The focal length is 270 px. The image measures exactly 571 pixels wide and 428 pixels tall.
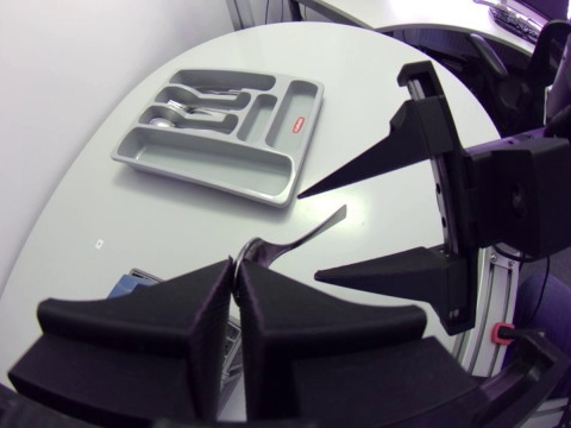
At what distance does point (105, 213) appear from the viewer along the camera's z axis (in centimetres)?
44.5

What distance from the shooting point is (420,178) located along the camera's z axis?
0.414m

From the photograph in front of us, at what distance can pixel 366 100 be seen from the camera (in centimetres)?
50.4

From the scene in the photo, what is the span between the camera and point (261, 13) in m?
1.039

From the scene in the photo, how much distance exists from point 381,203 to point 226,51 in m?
0.591

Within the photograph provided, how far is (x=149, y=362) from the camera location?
0.036m

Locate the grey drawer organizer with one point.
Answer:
[217, 189]

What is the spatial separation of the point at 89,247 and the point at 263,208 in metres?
0.343

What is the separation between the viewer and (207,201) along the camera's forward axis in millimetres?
434

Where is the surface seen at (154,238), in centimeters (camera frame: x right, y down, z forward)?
(-21.8, 4.4, 41.2)

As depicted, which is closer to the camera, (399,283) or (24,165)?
(399,283)

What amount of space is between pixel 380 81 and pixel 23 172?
86.3 centimetres

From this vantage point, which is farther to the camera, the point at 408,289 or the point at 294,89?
the point at 294,89

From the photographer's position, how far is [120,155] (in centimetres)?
44.8

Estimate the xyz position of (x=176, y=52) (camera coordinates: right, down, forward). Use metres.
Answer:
(-0.366, -0.571, 0.771)

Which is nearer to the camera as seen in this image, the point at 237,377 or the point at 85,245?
the point at 237,377

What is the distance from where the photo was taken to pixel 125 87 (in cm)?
62.9

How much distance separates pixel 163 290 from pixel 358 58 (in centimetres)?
68.7
